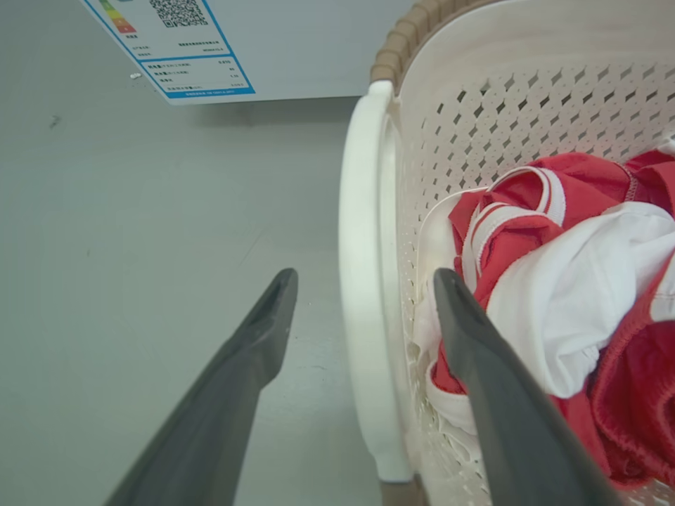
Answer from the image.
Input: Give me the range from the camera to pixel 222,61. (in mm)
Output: 247
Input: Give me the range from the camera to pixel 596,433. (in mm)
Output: 148
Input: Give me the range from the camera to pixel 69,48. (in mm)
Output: 346
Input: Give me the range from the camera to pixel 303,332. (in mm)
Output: 243
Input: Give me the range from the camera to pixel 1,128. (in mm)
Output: 322
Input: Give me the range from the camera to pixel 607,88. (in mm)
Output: 175
